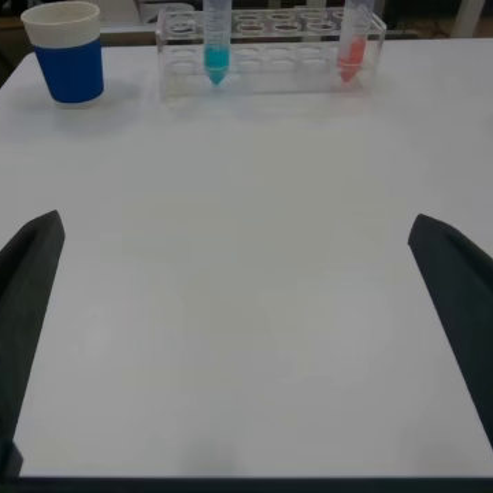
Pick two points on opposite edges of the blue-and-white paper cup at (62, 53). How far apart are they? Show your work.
True size ≈ 6.6 cm
Edge pixels: (35, 55), (101, 51)
Apparent size = sqrt((101 - 35)^2 + (55 - 51)^2) = 66 px
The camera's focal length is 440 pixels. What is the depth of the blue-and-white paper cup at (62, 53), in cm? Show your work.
Depth = focal length * true size / apparent size = 440 * 6.6 / 66 = 44.0 cm
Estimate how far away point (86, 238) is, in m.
0.33
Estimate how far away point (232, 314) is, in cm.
27.8
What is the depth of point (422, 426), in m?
0.22
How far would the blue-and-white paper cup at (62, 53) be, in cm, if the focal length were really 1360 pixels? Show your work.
Depth = focal length * true size / apparent size = 1360 * 6.6 / 66 = 136.0 cm
